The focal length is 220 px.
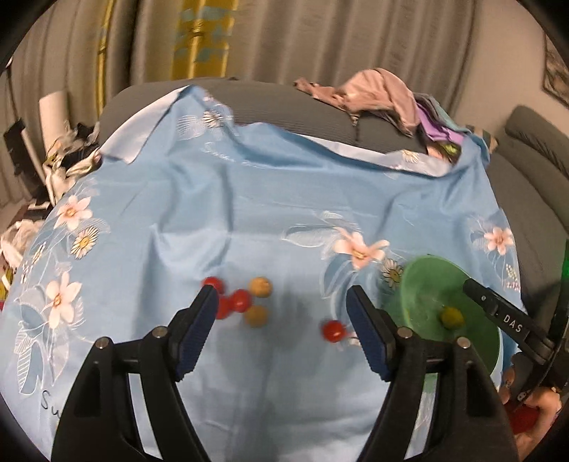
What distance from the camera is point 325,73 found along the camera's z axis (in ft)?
2.585

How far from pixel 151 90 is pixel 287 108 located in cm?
40.3

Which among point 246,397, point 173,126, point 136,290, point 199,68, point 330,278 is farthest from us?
point 199,68

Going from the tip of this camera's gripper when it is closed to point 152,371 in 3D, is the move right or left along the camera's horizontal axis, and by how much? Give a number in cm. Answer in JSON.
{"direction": "left", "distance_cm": 4.2}

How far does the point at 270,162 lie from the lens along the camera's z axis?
1.755 feet

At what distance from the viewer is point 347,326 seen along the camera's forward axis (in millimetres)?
246

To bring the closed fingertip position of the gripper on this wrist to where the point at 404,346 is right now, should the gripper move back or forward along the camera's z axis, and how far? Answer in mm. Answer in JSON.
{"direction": "back", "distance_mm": 67}

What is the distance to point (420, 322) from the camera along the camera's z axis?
0.269m

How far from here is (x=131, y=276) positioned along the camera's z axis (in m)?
0.244

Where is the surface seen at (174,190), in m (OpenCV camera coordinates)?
(-0.216, -0.083, 0.380)

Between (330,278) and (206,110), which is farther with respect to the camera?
(206,110)

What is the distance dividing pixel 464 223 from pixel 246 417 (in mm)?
723

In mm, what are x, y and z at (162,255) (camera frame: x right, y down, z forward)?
(-170, 31, 267)

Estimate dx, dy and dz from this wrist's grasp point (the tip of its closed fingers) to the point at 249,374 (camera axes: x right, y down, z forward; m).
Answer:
(-0.038, 0.116, 0.065)

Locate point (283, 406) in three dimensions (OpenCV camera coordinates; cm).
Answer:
(-0.2, 17.9, 17.2)

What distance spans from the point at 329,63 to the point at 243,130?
0.667 m

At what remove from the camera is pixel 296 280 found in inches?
11.75

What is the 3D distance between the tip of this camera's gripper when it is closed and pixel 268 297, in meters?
0.151

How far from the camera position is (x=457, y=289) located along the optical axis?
27.0cm

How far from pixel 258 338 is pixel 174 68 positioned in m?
1.053

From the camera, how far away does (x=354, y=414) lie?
0.163 meters

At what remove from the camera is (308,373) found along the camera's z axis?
0.206 meters

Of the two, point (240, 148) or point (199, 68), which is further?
point (199, 68)

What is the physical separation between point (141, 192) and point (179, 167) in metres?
0.096

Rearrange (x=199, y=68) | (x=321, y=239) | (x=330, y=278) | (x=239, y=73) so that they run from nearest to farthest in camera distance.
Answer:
1. (x=330, y=278)
2. (x=321, y=239)
3. (x=199, y=68)
4. (x=239, y=73)

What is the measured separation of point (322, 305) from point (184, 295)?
180 millimetres

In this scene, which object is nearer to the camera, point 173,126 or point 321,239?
point 321,239
